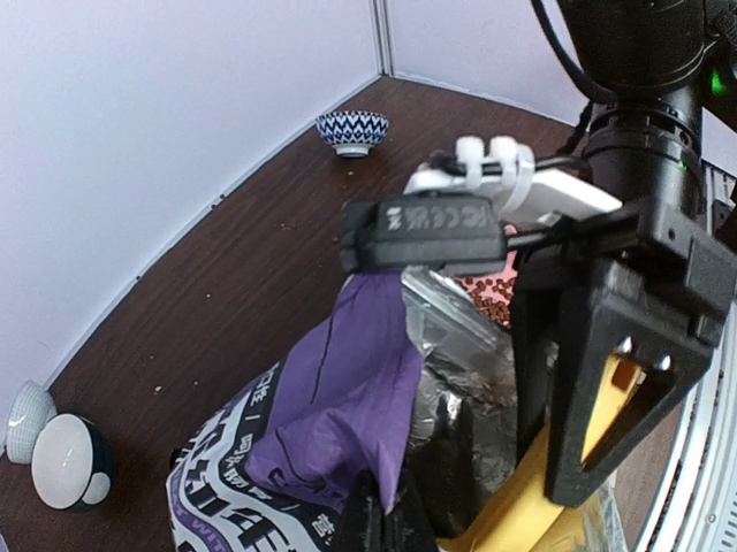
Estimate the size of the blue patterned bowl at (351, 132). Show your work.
Physical span: about 10.0 cm
Opposite edges: (320, 133), (386, 133)
Span in the image = 386 - 320 = 66 px
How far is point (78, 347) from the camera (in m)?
0.458
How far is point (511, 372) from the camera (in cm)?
18.1
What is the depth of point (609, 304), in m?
0.100
